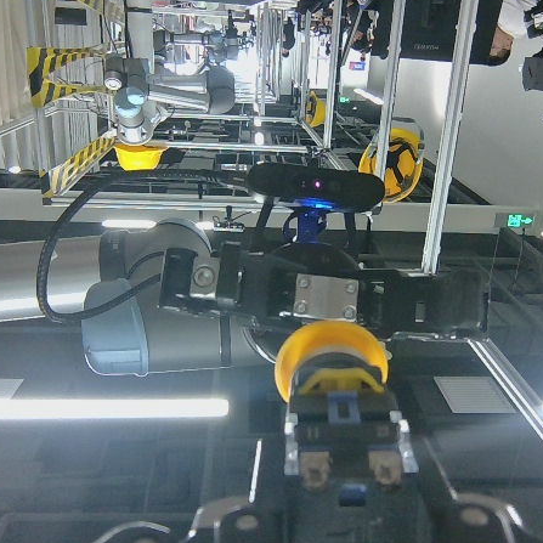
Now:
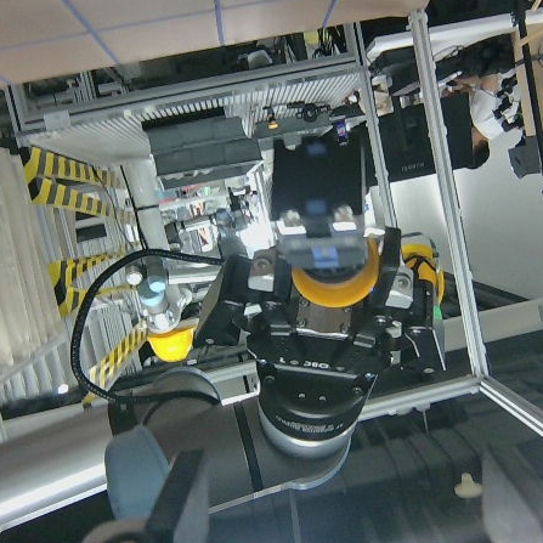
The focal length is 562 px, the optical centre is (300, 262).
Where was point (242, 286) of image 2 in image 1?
moved
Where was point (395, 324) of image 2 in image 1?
moved
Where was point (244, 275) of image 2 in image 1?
moved
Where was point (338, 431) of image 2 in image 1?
moved
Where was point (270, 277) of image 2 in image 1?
moved
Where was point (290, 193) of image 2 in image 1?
moved
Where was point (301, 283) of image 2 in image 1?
moved
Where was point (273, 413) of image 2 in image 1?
moved
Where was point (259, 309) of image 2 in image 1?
moved
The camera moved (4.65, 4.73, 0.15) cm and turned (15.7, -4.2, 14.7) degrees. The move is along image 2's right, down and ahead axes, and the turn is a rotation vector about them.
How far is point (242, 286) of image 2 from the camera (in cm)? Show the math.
Same point in image 1: it moved, so can't triangulate
Depth by eye ~ 30.5 cm
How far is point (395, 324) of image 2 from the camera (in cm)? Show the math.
Same point in image 1: it moved, so can't triangulate
Depth by eye ~ 29.9 cm
